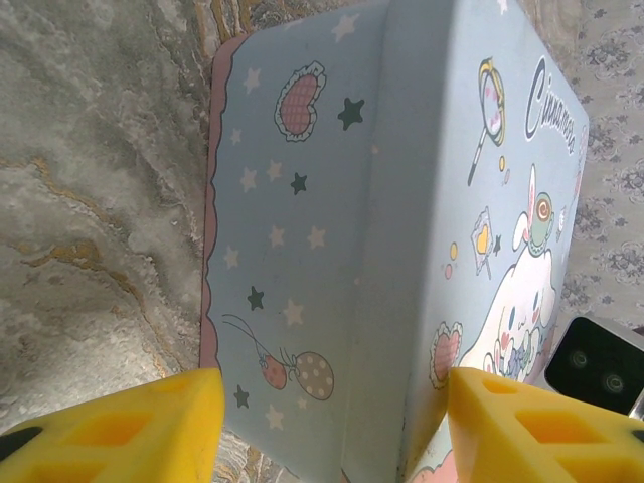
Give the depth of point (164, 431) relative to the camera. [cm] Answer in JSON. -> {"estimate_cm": 6.4}
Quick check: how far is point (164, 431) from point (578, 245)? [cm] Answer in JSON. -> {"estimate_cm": 65.3}
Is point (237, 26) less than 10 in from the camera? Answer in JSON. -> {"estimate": true}
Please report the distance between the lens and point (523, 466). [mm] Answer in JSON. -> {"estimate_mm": 57}
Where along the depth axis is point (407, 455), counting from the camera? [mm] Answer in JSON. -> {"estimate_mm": 81}
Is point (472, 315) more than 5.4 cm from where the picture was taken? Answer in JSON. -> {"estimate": true}
